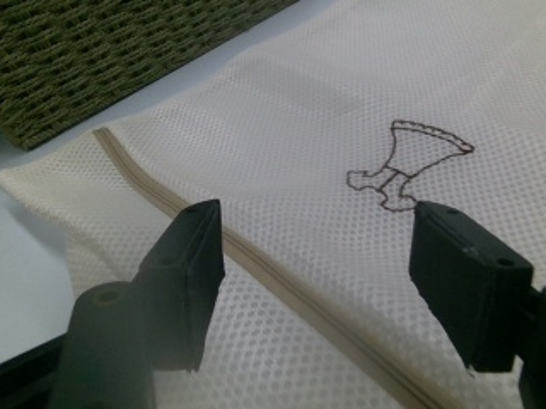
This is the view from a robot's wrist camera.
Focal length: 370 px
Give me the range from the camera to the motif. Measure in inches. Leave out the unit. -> 8.5
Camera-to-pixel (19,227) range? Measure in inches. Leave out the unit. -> 9.5
